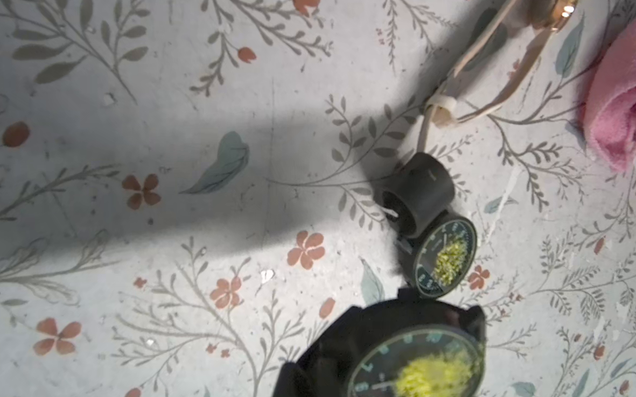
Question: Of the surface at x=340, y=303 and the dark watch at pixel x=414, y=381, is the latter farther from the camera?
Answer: no

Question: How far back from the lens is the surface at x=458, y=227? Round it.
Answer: 7 inches

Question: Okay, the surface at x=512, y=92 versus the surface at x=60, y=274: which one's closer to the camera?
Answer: the surface at x=60, y=274

